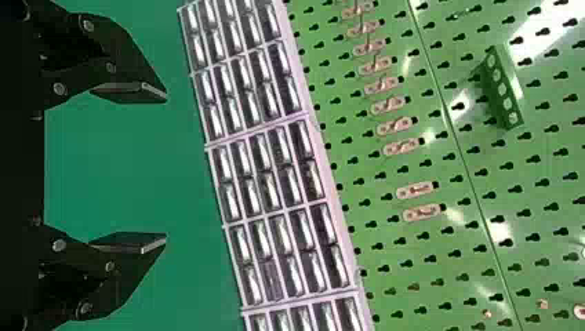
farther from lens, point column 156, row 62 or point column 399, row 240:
Point column 399, row 240.
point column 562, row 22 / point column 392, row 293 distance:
0.66 meters.
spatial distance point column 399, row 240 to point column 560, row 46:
0.52 meters.
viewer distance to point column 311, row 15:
0.74 meters.
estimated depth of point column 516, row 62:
0.62 meters.
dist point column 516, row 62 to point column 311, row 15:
0.47 meters.
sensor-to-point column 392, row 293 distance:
0.65 meters.
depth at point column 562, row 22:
0.60 meters.
